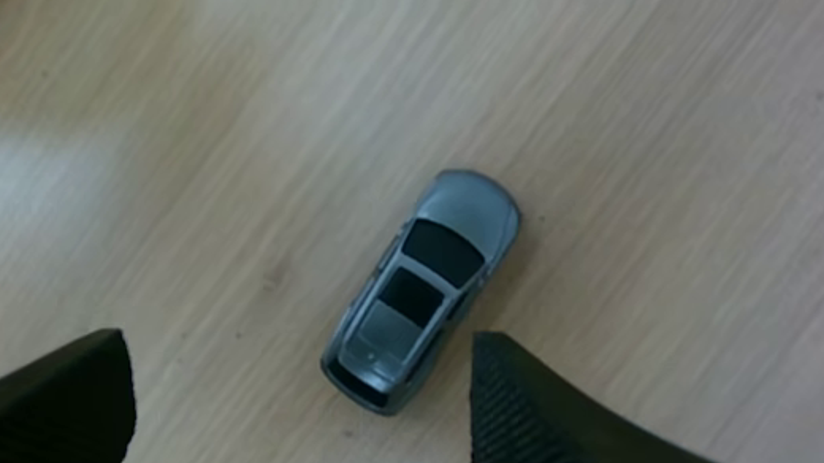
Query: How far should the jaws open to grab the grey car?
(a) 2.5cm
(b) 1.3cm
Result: a
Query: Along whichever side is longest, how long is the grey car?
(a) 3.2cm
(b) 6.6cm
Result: b
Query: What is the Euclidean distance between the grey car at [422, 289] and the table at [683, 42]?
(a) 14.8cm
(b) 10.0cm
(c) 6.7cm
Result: b
